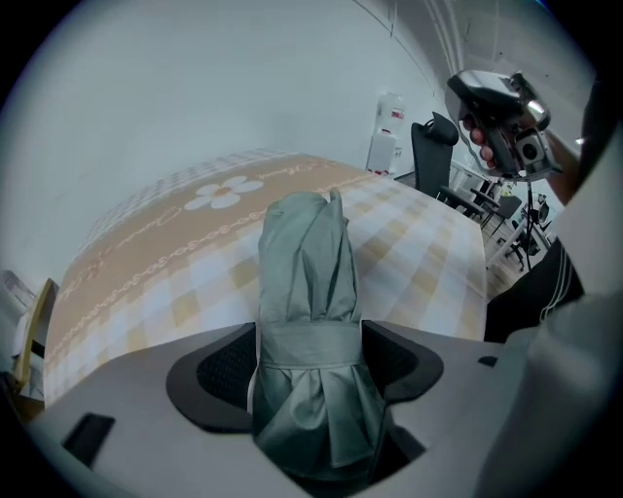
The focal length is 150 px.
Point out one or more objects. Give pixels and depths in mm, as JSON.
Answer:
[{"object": "folded umbrella", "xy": [306, 254], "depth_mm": 85}]

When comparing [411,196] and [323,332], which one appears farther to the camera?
[411,196]

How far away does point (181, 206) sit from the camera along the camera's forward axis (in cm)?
25.9

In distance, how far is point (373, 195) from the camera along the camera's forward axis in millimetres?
292

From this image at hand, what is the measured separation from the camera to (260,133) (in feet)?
2.23

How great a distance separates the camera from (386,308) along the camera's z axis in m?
0.12

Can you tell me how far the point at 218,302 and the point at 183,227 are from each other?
7.16 inches

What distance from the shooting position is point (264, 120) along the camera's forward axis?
644mm

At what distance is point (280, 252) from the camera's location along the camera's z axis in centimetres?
9.0

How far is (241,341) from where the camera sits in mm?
68

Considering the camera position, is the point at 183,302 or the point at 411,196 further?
the point at 411,196

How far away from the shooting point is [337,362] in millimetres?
61

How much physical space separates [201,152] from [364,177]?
754mm

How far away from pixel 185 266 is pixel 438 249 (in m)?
0.36

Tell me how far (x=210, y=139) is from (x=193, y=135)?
0.09m

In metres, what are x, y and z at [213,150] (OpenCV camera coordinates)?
(-0.489, -0.498, 0.574)

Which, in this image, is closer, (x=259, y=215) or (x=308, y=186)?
(x=259, y=215)

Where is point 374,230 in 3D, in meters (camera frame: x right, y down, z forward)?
(0.094, -0.029, 0.208)
